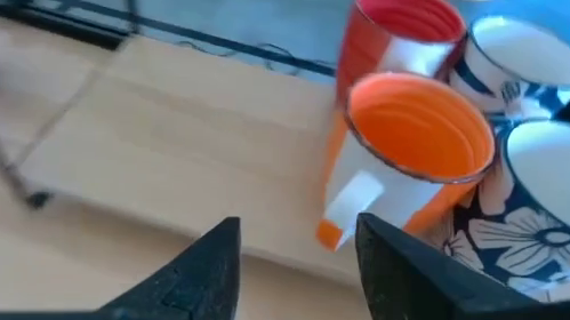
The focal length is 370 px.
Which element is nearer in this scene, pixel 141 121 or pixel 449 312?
pixel 449 312

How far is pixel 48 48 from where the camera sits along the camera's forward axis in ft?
1.360

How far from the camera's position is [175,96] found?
33.8 cm

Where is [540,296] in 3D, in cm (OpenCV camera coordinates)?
(15.0, 8.0, 22.2)

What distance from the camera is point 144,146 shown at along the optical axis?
0.295 metres

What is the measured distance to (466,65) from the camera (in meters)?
0.274

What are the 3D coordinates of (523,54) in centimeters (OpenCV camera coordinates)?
(16.7, -7.4, 27.0)

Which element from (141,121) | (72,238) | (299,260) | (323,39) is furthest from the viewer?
(323,39)

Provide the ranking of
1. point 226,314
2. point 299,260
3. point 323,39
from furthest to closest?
1. point 323,39
2. point 299,260
3. point 226,314

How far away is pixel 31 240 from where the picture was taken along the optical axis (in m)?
0.275

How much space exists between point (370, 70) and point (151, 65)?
0.208 meters

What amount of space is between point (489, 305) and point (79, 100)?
0.337m

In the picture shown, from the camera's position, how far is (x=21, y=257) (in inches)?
10.45

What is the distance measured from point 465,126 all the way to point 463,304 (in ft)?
0.614

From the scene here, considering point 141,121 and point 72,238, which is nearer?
point 72,238

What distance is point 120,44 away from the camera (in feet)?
1.393

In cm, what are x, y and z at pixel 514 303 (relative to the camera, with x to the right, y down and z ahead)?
(3.6, 2.2, 5.9)

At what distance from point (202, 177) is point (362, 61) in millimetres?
154

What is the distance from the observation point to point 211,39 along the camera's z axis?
75.10 inches

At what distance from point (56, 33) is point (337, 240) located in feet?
1.407

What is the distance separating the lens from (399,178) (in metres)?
0.189

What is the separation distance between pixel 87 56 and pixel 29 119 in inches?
4.26

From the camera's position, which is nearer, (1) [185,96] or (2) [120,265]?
(2) [120,265]
